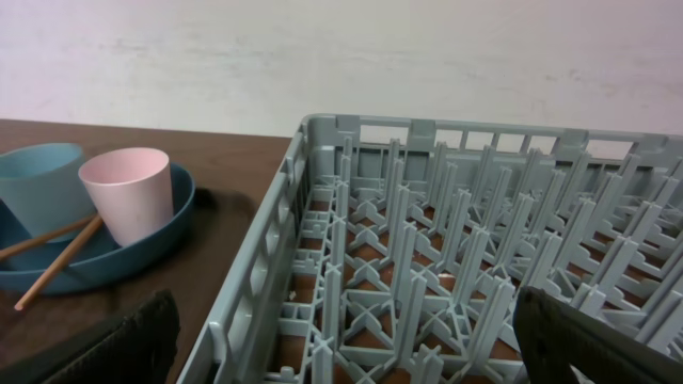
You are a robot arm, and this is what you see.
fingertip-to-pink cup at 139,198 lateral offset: 18 cm left.
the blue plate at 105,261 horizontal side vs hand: Left.
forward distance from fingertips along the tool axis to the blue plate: 16 cm.
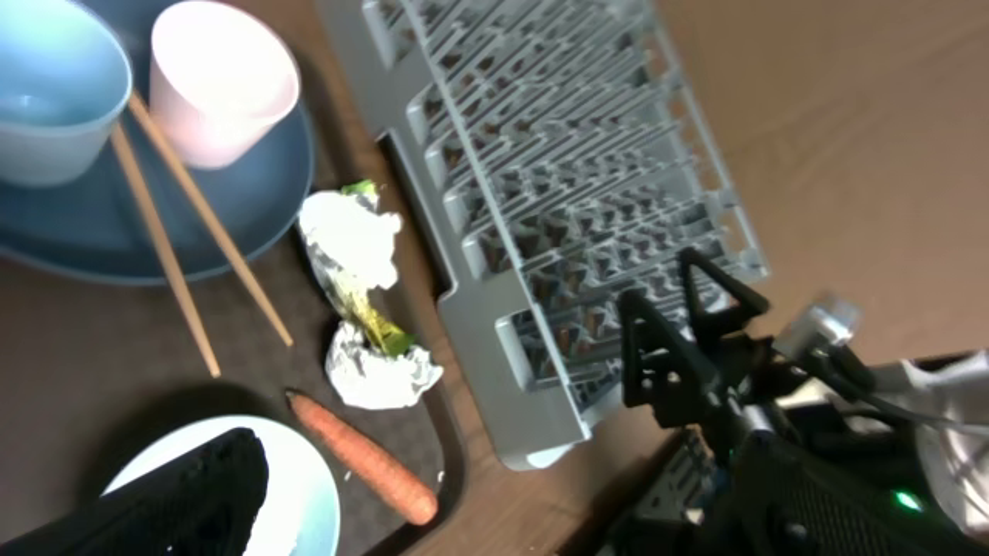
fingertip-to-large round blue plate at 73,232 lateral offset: 24 cm left.
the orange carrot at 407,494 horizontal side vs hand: Left.
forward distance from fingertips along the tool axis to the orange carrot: 17 cm.
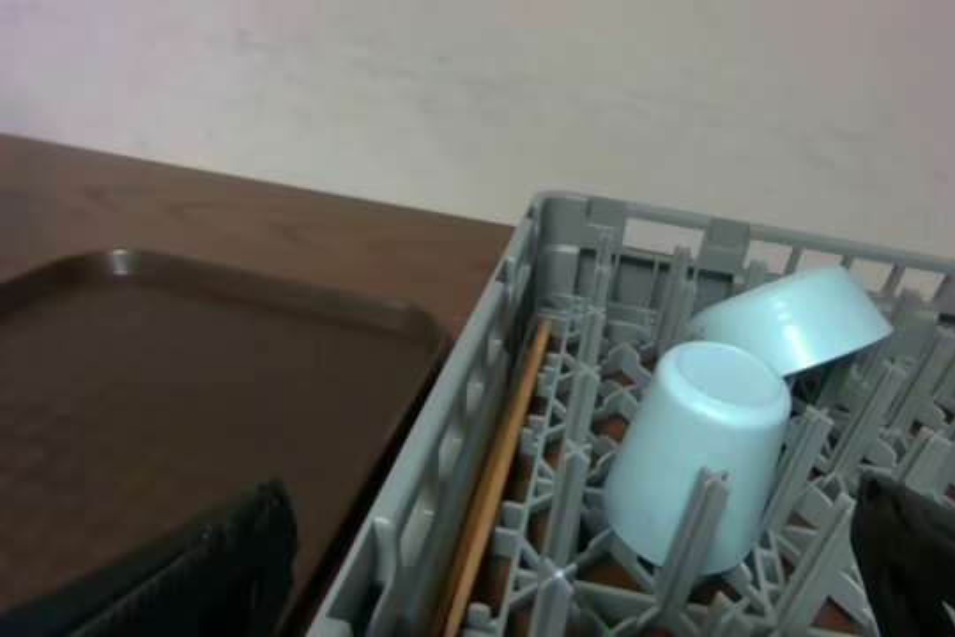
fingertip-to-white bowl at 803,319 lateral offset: 13 cm right.
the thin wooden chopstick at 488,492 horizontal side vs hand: Left.
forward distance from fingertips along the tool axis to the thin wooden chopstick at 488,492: 15 cm.
